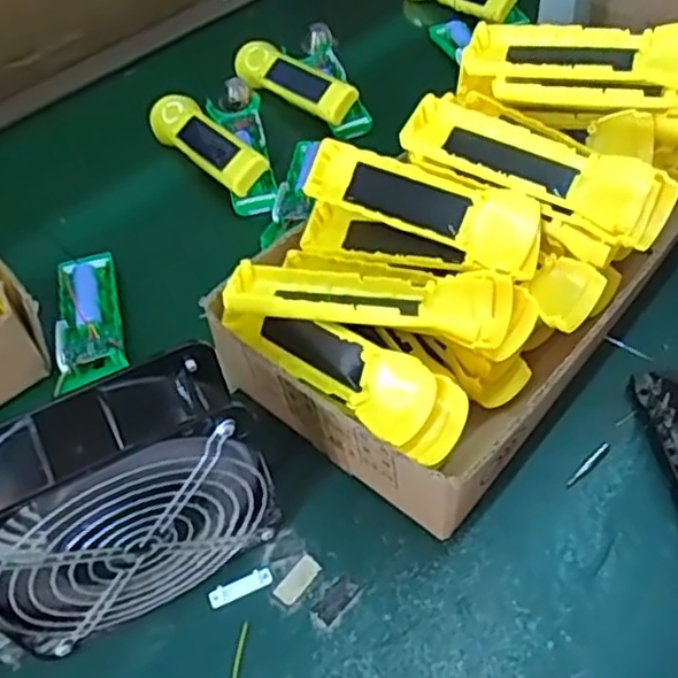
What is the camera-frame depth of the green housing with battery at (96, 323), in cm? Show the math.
Opposite edges: (74, 259), (92, 382)
Physical size parallel to the image plane: about 9.6 cm
Size in pixels = sqrt((92 - 74)^2 + (382 - 259)^2) = 124 px
Focal length: about 730 px
Depth = focal length * physical size / size in pixels = 730 * 9.6 / 124 = 56.5 cm
